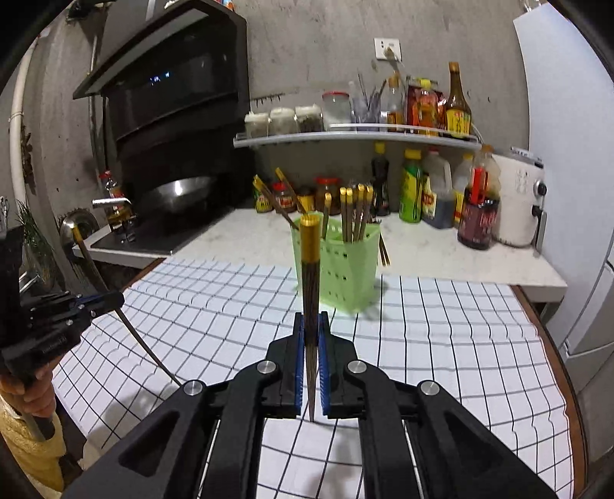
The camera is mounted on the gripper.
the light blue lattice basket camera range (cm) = Not in this picture.
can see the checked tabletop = Yes.
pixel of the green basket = (341,264)
